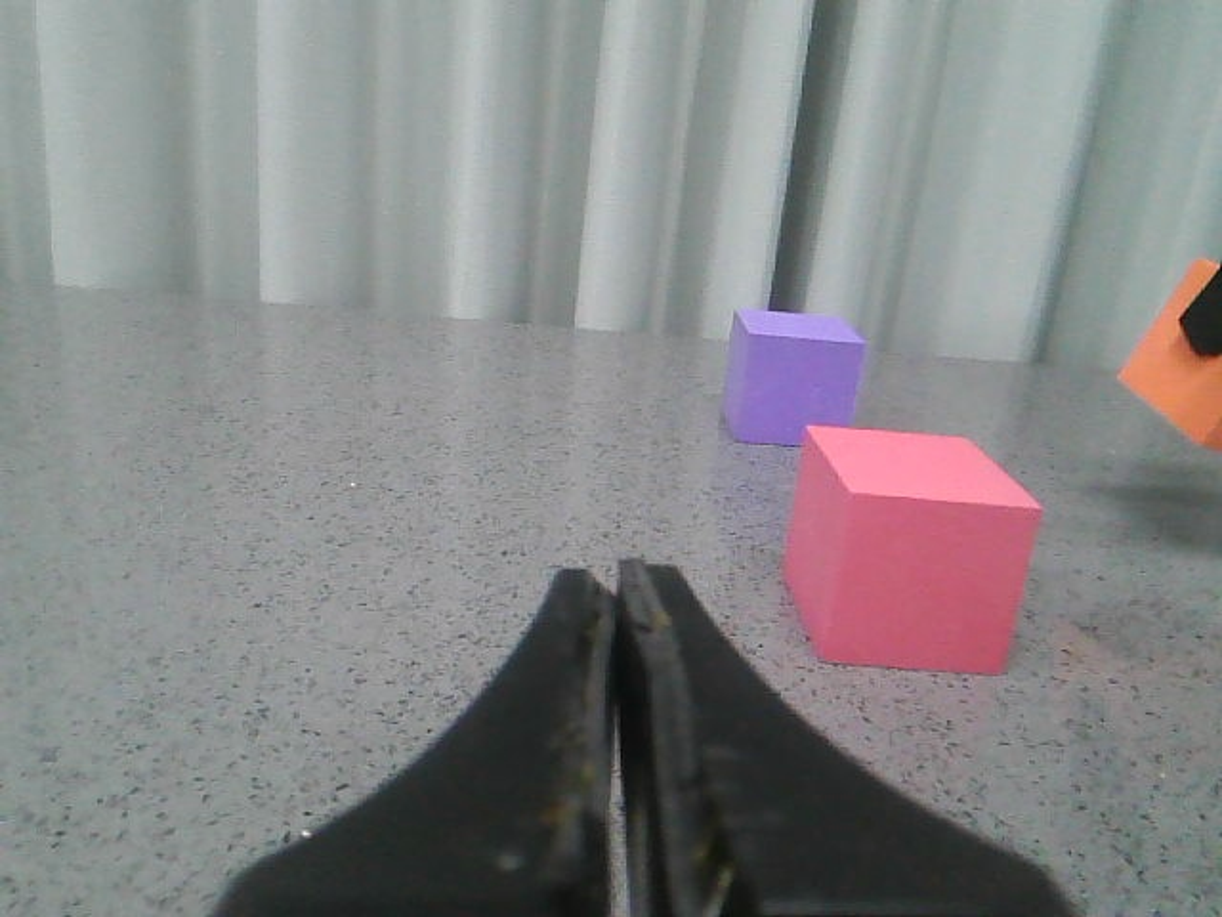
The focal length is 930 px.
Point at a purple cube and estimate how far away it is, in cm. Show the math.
Location: (795, 363)
Opposite edges: (728, 373), (857, 385)
Size in pixels = √((857 − 728)² + (385 − 373)²) = 130 px
Real size ≈ 6.8 cm
Distance = focal length × real size ÷ size in pixels = 930 × 6.8 ÷ 130 = 48.6 cm
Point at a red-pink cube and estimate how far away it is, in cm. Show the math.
Location: (909, 545)
Opposite edges: (787, 538), (1028, 562)
Size in pixels = √((1028 − 787)² + (562 − 538)²) = 242 px
Real size ≈ 8.3 cm
Distance = focal length × real size ÷ size in pixels = 930 × 8.3 ÷ 242 = 31.9 cm
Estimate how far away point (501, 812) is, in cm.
6.5
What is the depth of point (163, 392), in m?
0.488
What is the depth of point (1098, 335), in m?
0.759
